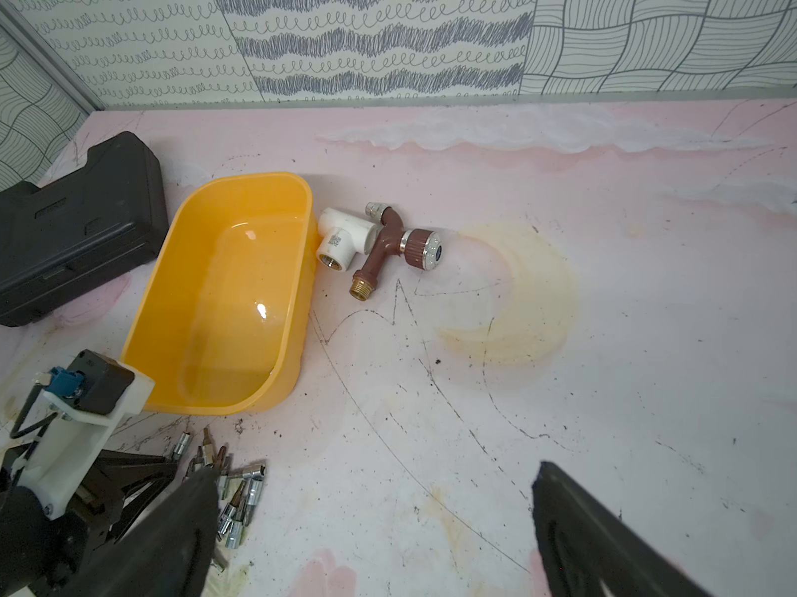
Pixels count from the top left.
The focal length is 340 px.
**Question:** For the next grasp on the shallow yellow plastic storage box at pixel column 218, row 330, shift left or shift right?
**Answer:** left

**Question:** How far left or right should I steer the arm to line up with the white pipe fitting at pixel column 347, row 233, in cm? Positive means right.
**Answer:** -3

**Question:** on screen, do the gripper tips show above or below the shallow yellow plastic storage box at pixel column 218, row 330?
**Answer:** Below.

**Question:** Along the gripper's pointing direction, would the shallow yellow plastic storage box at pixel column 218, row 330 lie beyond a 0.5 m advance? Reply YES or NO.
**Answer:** NO.

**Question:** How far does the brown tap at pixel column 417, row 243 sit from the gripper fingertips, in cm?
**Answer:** 26

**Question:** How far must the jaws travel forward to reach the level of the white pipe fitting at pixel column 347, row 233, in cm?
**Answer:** 29

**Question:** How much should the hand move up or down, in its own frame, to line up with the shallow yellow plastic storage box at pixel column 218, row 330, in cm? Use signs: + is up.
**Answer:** -12

